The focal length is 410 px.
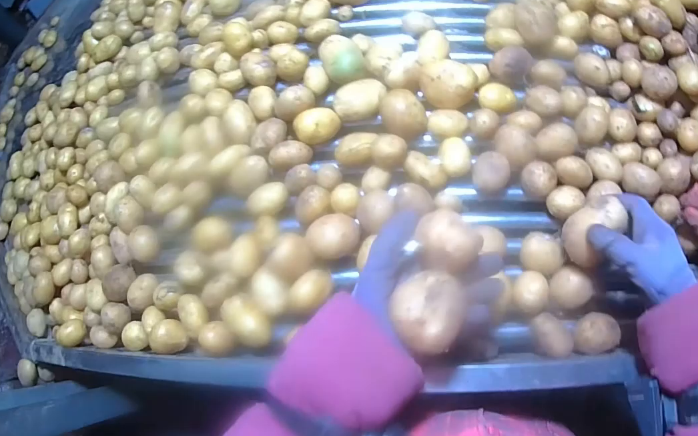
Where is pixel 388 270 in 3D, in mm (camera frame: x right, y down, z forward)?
(29, 39, 302)

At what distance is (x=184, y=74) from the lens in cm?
56.3

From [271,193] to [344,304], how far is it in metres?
0.19

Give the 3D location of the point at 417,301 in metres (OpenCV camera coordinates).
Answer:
(0.046, 0.058, 0.275)

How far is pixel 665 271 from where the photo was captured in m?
0.26

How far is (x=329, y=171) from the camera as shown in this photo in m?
0.45

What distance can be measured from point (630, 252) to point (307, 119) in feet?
1.16

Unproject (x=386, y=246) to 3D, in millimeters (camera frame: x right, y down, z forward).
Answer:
(28, 22, 306)

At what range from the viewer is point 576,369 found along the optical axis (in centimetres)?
31.6

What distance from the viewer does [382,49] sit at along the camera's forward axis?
0.47 metres

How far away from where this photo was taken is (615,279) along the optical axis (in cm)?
36.9

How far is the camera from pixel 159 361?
0.41 metres

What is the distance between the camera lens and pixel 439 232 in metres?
0.29

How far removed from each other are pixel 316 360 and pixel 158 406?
0.47m

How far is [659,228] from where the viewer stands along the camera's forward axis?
282 millimetres
